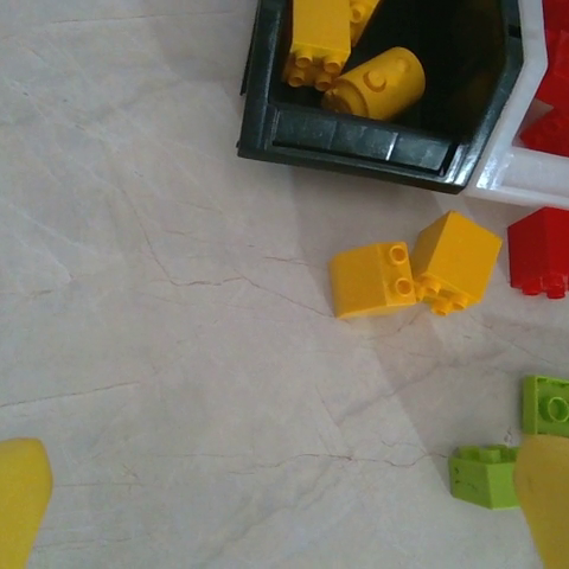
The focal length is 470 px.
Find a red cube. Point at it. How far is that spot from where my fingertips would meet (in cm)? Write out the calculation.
Where the fingertips would meet: at (281, 462), depth ~ 9.3 cm
Red cube: at (551, 249), depth ~ 24.3 cm
Ahead = object depth - fingertip depth = 24.3 - 9.3 = 15.0 cm
Right of the fingertips ~ 14.4 cm
Down from the fingertips ~ -5.4 cm
Distance = sqrt(ahead**2 + right**2 + down**2) = sqrt(15.0**2 + 14.4**2 + (-5.4)**2) = 21.5 cm
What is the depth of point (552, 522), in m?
0.08
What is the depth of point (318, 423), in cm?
22.7
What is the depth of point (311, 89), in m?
0.27
